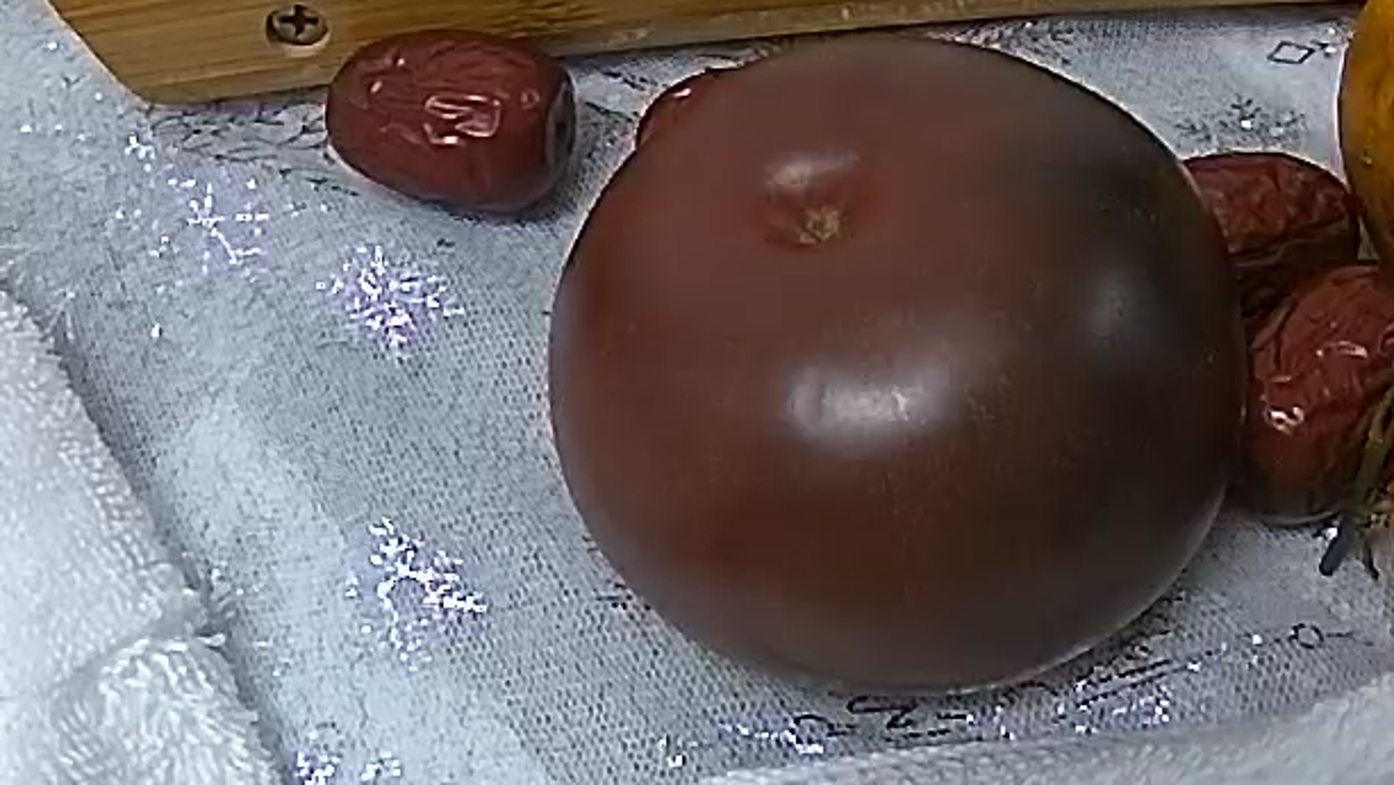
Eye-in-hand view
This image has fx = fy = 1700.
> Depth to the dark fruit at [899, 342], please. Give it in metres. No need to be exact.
0.14
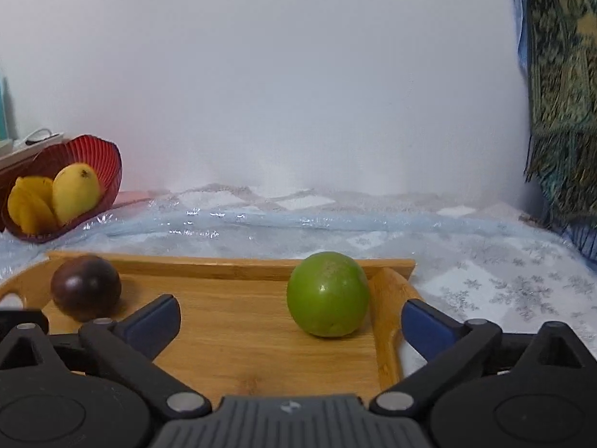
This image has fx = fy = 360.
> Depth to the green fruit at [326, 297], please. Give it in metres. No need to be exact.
0.22
